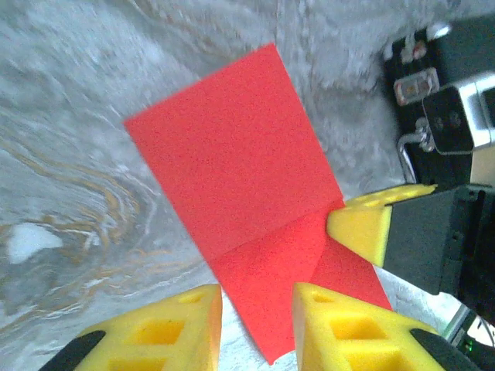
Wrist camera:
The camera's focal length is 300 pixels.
Is the thin bright red paper sheet at (229, 146) left or right of the gripper, and by how much? Roughly is fine. 16 millimetres left
Please tell me if, in the camera image, the end effector must shift up or down to be aimed at the thin bright red paper sheet at (229, 146). up
I'd like the distance from the camera to the thin bright red paper sheet at (229, 146). Roughly is fine. 183 millimetres
